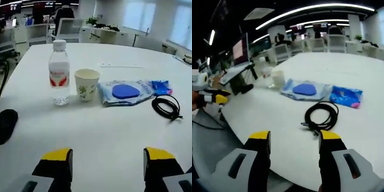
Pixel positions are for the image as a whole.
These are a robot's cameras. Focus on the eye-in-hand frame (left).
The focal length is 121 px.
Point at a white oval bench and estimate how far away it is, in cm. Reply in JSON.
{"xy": [110, 131], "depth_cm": 28.1}
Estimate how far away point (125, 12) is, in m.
3.68
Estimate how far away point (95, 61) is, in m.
0.66
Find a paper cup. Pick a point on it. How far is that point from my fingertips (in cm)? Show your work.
Where the fingertips would meet: pixel (105, 143), depth ~ 12.4 cm
Paper cup: pixel (86, 83), depth ~ 31.7 cm
Ahead = object depth - fingertip depth = 31.7 - 12.4 = 19.3 cm
Right of the fingertips ~ -5.5 cm
Down from the fingertips ~ -8.6 cm
Distance = sqrt(ahead**2 + right**2 + down**2) = sqrt(19.3**2 + (-5.5)**2 + (-8.6)**2) = 21.8 cm
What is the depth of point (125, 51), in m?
1.01
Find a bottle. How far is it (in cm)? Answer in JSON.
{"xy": [59, 72], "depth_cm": 26.5}
